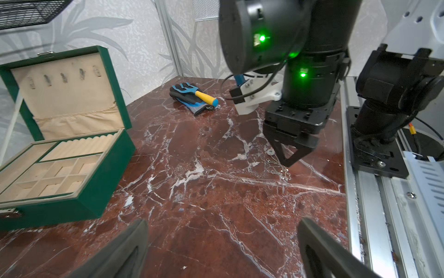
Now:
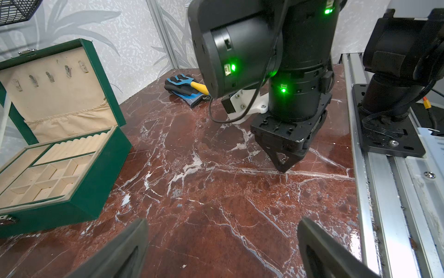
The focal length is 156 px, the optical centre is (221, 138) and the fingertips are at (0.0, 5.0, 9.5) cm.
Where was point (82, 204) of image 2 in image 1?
[88, 202]
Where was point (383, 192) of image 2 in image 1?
[370, 209]
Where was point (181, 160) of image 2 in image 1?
[184, 166]
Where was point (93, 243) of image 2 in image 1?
[95, 241]
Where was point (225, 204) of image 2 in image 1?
[225, 211]
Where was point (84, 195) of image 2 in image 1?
[90, 194]
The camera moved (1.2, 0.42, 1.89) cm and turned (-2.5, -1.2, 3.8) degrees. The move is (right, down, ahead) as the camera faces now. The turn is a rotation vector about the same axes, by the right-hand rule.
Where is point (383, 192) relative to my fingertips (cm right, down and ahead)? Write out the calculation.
In image 1: (370, 209)
Lens distortion: small
Corrected for the turn = (370, 209) rotated by (2.5, 1.2, -3.8) degrees = (378, 192)
Disparity in x = 378 - 383 = -5 px, too small to triangulate
Estimated depth ~ 20.5 cm
Right of the camera ~ 21.4 cm
Down from the camera ~ 6.7 cm
From the fingertips = (right, down, depth) - fingertips = (21.4, 6.7, 20.5) - (0.0, 5.0, 9.5) = (21.4, 1.7, 11.0) cm
If I closed now, would that point be between the fingertips? no
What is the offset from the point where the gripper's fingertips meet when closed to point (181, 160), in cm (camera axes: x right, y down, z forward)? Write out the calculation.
In image 1: (184, 166)
Lens distortion: small
Corrected for the turn = (184, 166) rotated by (2.5, 1.2, -3.8) degrees = (189, 161)
Disparity in x = 189 - 181 = 8 px, too small to triangulate
Estimated depth ~ 32.1 cm
Right of the camera ~ -8.2 cm
Down from the camera ~ 4.3 cm
From the fingertips = (right, down, depth) - fingertips = (-8.2, 4.3, 32.1) - (0.0, 5.0, 9.5) = (-8.2, -0.7, 22.6) cm
If I closed now, would that point be between the fingertips? no
